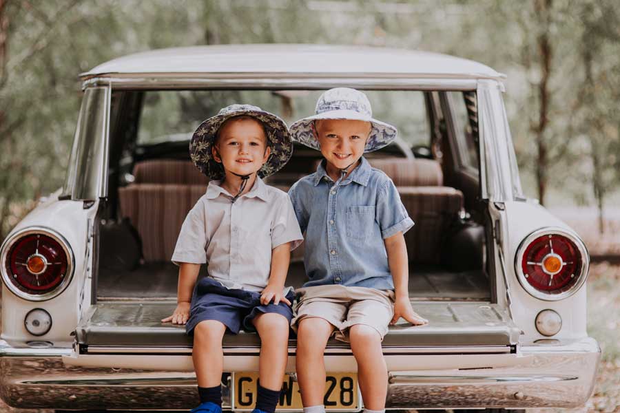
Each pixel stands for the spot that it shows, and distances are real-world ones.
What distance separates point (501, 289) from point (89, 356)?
5.22 feet

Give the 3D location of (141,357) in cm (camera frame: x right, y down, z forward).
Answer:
(-60, 54, 272)

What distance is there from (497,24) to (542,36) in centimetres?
50

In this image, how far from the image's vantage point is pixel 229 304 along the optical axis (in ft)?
9.23

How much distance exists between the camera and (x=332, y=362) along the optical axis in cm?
273

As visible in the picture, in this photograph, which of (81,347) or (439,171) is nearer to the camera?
(81,347)

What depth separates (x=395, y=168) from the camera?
4.61 metres

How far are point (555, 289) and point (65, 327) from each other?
1.89 metres

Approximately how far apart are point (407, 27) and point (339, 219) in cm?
668

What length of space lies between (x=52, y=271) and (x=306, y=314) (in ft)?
3.25

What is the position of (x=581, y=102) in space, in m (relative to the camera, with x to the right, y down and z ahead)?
(2.71, -1.04, 7.58)

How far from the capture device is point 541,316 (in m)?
2.94

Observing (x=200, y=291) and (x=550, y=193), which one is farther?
(x=550, y=193)

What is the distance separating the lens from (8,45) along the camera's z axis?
25.0 feet

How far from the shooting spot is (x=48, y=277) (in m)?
2.91

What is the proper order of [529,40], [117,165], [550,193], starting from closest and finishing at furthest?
[117,165], [529,40], [550,193]

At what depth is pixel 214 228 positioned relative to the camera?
3.04m

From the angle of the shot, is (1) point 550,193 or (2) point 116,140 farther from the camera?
(1) point 550,193

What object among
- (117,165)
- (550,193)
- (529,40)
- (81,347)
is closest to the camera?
(81,347)

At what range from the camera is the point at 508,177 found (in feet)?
10.5

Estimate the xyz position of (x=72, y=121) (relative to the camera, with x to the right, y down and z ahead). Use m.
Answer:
(-2.43, -0.87, 7.79)

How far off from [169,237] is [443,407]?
74.0 inches

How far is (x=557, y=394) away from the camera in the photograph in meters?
2.85
